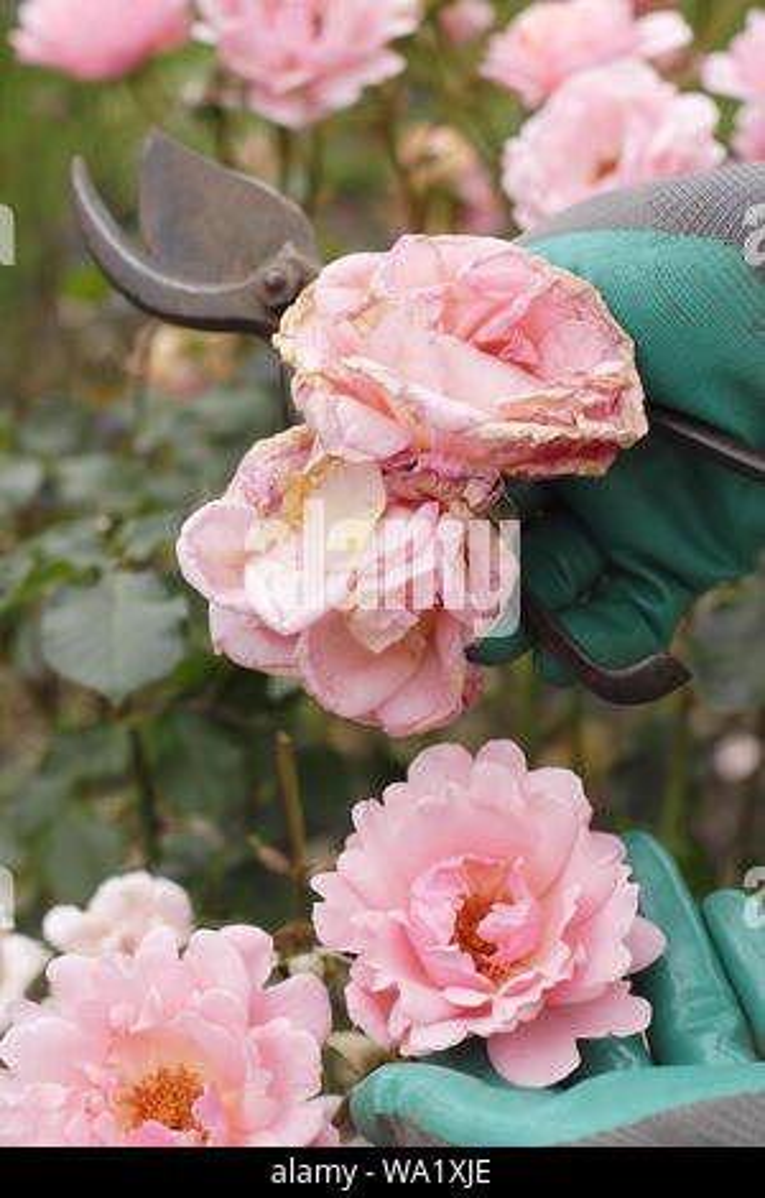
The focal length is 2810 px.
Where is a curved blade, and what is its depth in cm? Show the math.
Pixel: (202, 245)
Endpoints: (75, 197), (304, 284)
Size in the image = sqrt((304 - 75)^2 + (284 - 197)^2) = 245 px
Physical size ≈ 5.8 cm
Depth = focal length * physical size / size in the image = 2810 * 5.8 / 245 = 66.5 cm
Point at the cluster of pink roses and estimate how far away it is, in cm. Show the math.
Pixel: (409, 472)
Endpoints: (286, 676), (531, 258)
Size in the image = sqrt((531 - 286)^2 + (676 - 258)^2) = 485 px
Physical size ≈ 9.9 cm
Depth = focal length * physical size / size in the image = 2810 * 9.9 / 485 = 57.4 cm
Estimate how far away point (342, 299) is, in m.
0.58
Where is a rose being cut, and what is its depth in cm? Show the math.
Pixel: (462, 360)
Endpoints: (281, 327), (641, 391)
Size in the image = sqrt((641 - 281)^2 + (391 - 327)^2) = 366 px
Physical size ≈ 7.4 cm
Depth = focal length * physical size / size in the image = 2810 * 7.4 / 366 = 56.8 cm
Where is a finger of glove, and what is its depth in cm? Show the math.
Pixel: (684, 972)
Endpoints: (641, 834), (712, 1064)
Size in the image = sqrt((712 - 641)^2 + (1064 - 834)^2) = 241 px
Physical size ≈ 5.2 cm
Depth = focal length * physical size / size in the image = 2810 * 5.2 / 241 = 60.6 cm
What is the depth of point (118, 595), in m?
0.75
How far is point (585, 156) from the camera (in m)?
0.77
